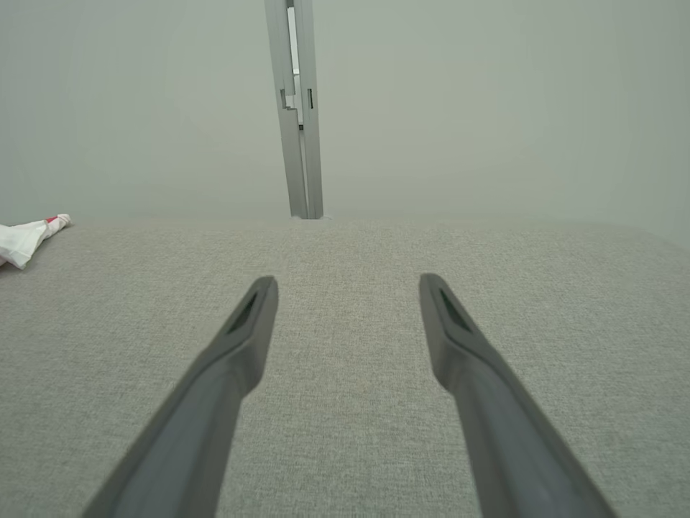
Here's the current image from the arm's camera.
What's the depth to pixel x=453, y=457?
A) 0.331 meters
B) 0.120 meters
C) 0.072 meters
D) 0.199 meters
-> D)
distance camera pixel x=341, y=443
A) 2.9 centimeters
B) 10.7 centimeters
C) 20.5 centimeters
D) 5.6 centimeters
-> C)
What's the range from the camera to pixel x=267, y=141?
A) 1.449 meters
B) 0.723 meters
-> B)
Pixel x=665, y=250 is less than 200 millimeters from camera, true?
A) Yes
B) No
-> B)
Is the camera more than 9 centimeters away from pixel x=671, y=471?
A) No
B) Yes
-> B)
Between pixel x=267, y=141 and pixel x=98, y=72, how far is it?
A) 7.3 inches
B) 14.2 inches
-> B)
